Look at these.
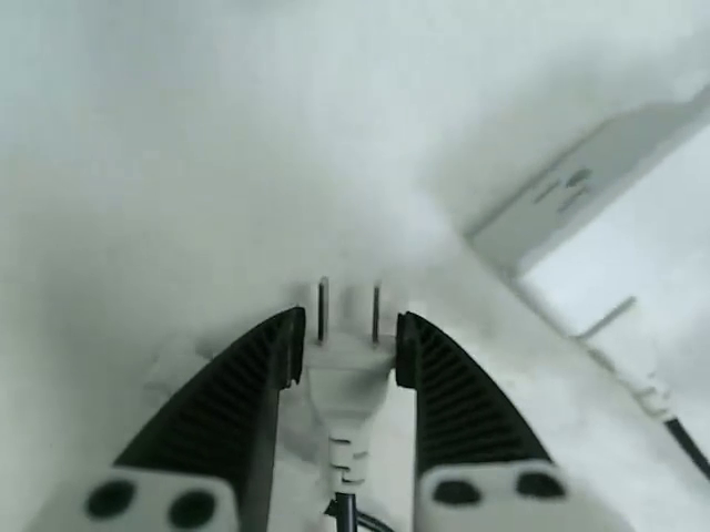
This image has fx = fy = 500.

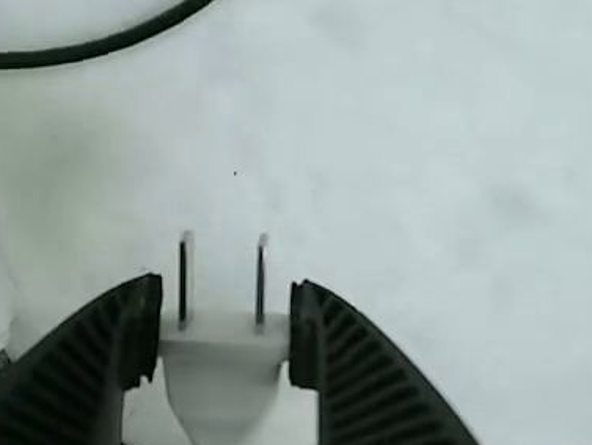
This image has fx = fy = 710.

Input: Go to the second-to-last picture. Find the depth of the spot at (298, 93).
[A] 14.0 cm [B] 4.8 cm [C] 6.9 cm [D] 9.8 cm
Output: A
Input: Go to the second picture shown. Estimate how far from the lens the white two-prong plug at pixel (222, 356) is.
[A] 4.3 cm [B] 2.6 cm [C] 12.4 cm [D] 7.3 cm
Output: C
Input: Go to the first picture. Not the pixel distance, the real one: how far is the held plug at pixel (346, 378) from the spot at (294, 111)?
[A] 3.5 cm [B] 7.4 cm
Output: B
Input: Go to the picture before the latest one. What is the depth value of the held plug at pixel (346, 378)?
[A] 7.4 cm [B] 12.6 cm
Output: B
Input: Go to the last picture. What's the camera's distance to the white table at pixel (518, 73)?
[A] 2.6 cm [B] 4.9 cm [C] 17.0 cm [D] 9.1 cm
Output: C
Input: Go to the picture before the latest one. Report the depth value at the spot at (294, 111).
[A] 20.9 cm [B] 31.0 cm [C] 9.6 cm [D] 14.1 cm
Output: D
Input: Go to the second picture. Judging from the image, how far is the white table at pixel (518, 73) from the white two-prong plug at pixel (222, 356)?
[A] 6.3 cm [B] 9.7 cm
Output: B
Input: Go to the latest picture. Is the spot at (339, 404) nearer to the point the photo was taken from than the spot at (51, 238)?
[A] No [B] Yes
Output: B
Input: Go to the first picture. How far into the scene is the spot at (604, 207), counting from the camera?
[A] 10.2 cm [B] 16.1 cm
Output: A
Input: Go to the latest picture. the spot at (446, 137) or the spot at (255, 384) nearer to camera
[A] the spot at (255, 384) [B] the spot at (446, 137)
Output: A
